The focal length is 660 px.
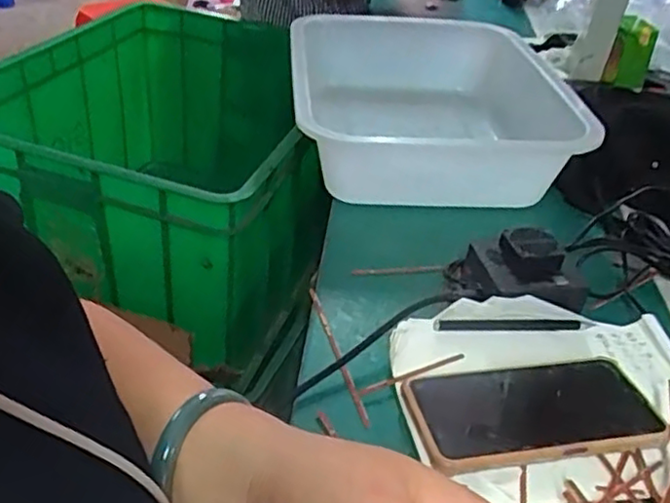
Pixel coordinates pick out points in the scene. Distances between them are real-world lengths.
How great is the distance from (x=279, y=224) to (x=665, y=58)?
701mm

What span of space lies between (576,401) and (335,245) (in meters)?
0.25

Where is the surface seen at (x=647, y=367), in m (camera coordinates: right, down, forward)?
(0.235, 0.088, 0.516)

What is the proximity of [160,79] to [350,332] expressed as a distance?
1.06 m

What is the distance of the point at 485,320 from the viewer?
0.53m

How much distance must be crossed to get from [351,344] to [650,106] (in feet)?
1.69

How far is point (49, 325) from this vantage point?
0.735 ft

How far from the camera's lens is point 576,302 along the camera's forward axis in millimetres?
542

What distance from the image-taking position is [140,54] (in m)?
1.40

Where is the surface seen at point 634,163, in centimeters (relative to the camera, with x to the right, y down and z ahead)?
(33.4, -9.9, 76.4)

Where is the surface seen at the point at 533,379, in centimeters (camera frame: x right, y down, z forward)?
(14.0, 9.1, 48.2)

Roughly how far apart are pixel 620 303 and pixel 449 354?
181 mm

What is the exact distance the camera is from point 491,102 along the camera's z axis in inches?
35.33

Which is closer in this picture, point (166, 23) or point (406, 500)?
point (406, 500)

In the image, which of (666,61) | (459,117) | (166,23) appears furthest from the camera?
(166,23)

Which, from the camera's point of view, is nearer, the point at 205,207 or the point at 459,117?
the point at 205,207

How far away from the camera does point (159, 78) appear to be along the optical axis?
4.658 ft

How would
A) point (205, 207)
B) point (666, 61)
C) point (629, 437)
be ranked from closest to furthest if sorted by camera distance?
point (629, 437) < point (205, 207) < point (666, 61)

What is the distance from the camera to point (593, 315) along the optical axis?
56.7 centimetres

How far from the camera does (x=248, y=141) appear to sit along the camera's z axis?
1.42 m

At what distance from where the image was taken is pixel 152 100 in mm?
1444

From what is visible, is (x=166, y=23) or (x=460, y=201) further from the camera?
(x=166, y=23)

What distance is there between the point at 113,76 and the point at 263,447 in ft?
3.75
